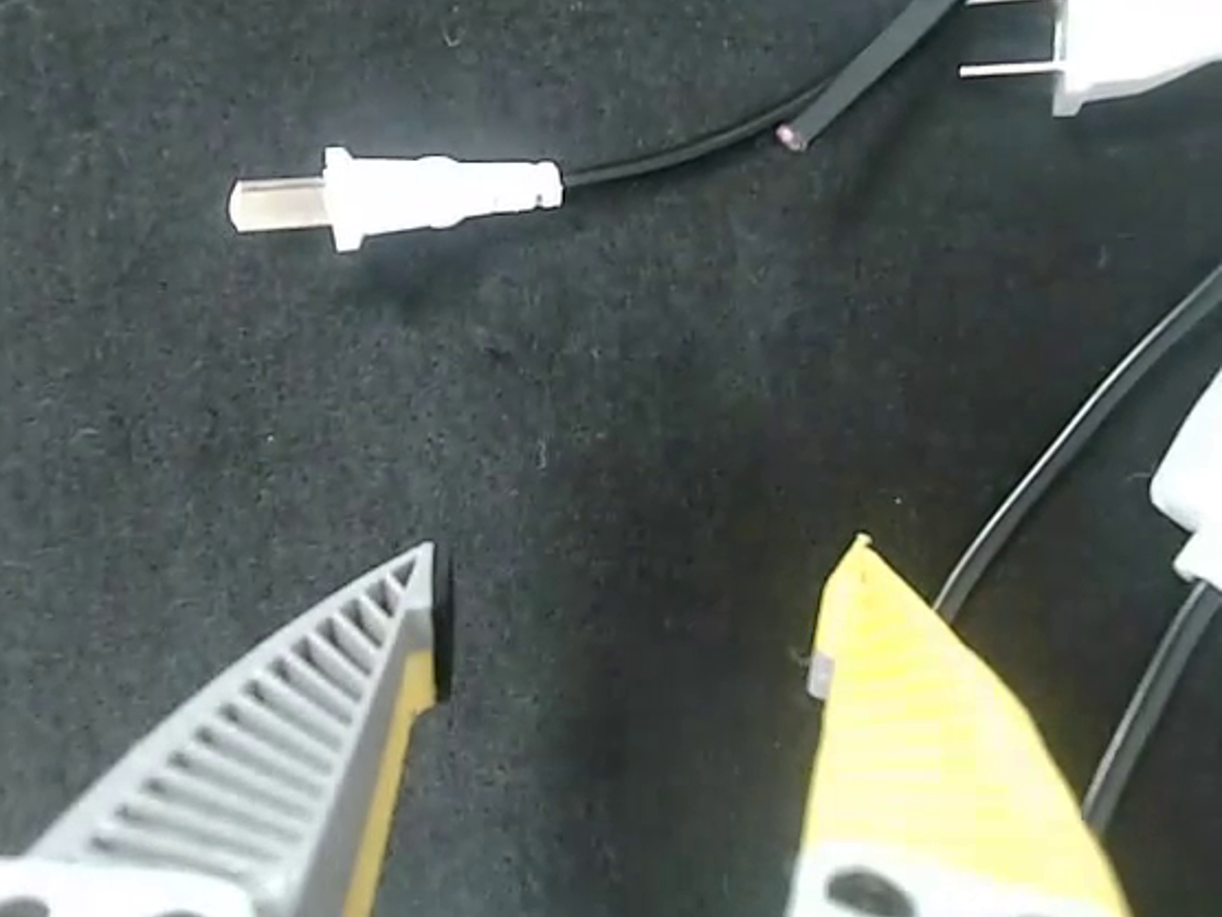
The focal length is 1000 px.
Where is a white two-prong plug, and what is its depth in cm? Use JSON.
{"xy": [398, 192], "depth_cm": 16.4}
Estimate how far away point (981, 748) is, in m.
0.089
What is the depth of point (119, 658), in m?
0.168
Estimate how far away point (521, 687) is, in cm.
16.4
